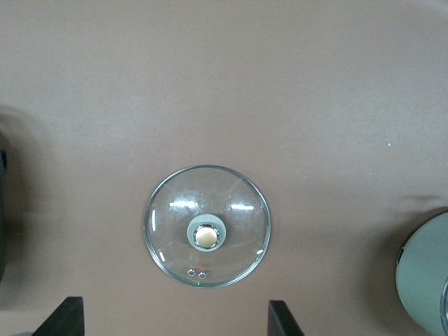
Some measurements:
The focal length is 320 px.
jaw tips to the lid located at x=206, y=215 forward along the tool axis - 409 millimeters
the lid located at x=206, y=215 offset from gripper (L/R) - 29 millimeters right
